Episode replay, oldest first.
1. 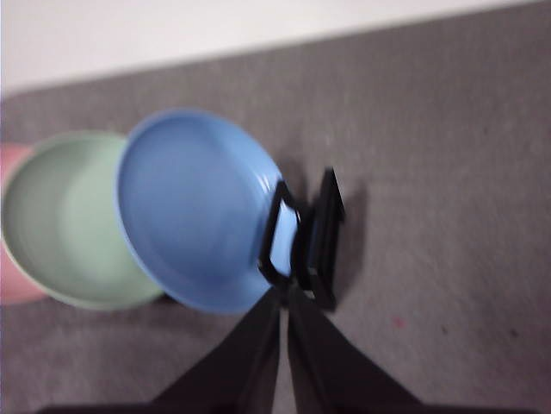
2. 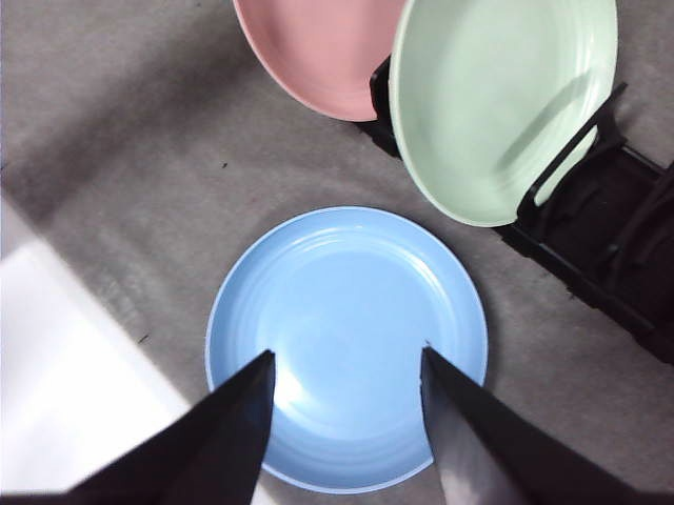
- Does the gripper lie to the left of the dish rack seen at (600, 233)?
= Yes
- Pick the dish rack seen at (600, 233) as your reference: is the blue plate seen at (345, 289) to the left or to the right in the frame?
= left
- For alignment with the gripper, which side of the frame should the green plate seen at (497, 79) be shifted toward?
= left
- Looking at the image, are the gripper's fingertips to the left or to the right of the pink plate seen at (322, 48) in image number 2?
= right
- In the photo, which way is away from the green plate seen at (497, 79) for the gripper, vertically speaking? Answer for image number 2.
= down
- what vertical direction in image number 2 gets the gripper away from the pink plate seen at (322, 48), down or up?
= down
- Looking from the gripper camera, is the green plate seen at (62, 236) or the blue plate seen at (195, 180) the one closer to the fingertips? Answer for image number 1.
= blue plate
